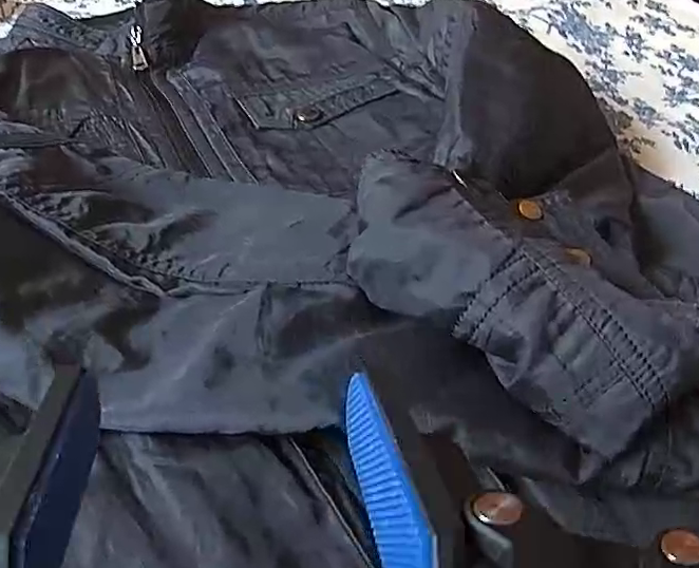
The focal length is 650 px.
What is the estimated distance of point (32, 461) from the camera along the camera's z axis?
0.080 meters

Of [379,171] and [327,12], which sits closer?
[379,171]

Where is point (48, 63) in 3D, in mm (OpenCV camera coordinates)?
(-222, -164, 426)

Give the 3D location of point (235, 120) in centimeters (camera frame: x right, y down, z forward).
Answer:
(-7.3, -10.6, 40.8)

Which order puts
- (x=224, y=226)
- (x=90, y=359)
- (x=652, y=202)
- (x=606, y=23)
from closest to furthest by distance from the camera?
(x=90, y=359), (x=224, y=226), (x=652, y=202), (x=606, y=23)

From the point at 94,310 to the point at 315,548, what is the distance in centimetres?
12.8

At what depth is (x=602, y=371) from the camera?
195mm

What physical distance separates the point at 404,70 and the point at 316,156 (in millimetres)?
131

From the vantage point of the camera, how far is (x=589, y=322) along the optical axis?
0.199 metres

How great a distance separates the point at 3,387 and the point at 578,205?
26.5 centimetres

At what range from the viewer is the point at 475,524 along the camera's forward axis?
8.2 cm

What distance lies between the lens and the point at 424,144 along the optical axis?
1.263 feet

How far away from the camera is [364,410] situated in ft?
0.374

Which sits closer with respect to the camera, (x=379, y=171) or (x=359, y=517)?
(x=359, y=517)

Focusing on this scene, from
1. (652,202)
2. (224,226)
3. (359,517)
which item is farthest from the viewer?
(652,202)

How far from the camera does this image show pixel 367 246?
0.770ft

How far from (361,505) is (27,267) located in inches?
6.28

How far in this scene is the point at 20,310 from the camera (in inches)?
8.71

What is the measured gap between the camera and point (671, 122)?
484 millimetres

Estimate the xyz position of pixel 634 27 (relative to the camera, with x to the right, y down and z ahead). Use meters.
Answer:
(0.324, -0.266, 0.626)

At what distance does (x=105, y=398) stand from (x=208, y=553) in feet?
0.237

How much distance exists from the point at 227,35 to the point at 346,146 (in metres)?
0.187

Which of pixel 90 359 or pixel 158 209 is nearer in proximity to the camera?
pixel 90 359
